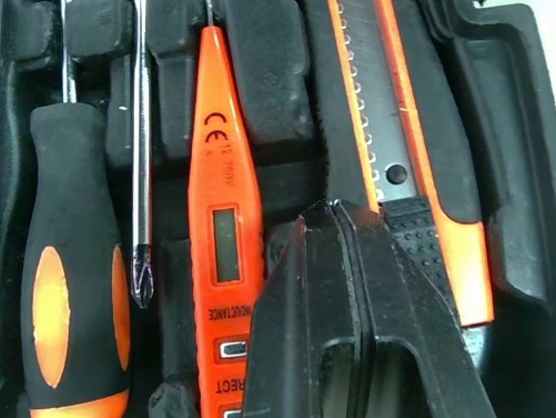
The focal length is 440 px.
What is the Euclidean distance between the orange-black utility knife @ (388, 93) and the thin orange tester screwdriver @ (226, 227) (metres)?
Around 0.053 m.

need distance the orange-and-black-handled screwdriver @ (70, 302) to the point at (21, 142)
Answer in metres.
Around 0.047 m.

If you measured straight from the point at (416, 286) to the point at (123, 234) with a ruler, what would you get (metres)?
Around 0.080 m.

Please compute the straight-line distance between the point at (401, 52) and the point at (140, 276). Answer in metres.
Around 0.086 m.

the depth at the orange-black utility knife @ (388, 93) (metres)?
Around 0.110 m.

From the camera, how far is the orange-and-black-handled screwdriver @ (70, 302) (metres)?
Around 0.103 m.

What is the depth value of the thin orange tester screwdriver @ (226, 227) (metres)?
Around 0.104 m.

